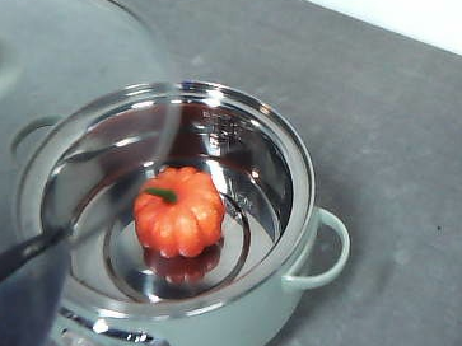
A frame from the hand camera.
From the tips of the fingers, how far forward along the approach axis is the orange pumpkin at pixel (180, 210)? I need it in cm. No need to be exact.
31
How far forward must the end effector still travel before its fingertips come level with the open sage-green pot at pixel (236, 337)? I need it in cm. No need to be exact.
24
what sideways move puts the gripper in line with the orange pumpkin at pixel (180, 210)? I need it in cm. No need to be exact. Positive means right.
-8
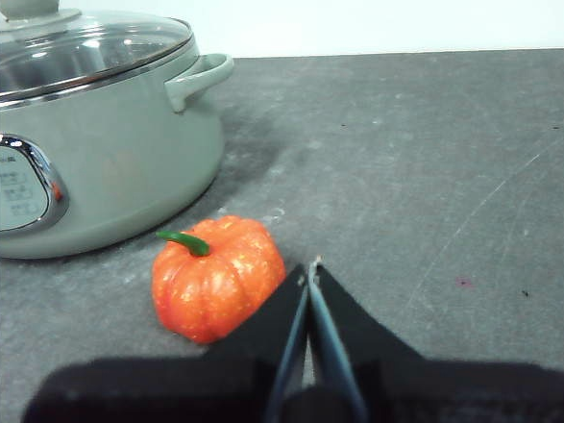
From the tips of the fingers, how far forward along the approach axis is the pumpkin? I need it in cm. No need to be exact.
10
what sideways move puts the gripper in line with the pumpkin? I need it in cm. No need to be exact. Count right as positive.
-5
